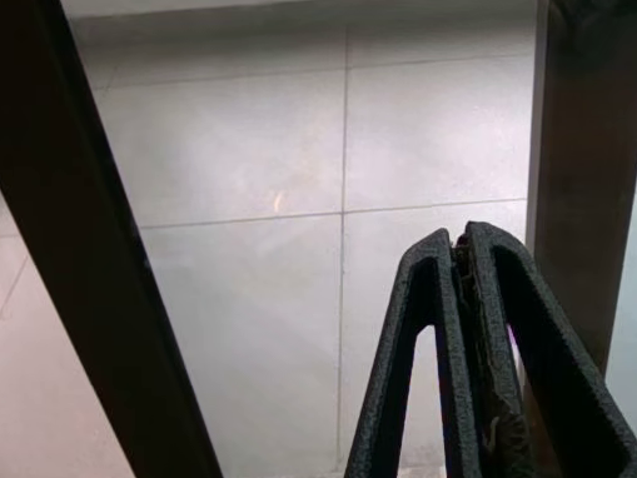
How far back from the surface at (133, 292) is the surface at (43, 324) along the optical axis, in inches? 27.5 inches
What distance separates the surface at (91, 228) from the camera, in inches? 26.1 inches
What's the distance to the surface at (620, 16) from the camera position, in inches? 21.2 inches
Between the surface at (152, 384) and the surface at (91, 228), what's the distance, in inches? 7.9 inches
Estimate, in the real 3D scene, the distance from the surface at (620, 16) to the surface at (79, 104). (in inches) 14.9 inches
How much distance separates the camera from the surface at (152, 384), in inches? 31.3 inches
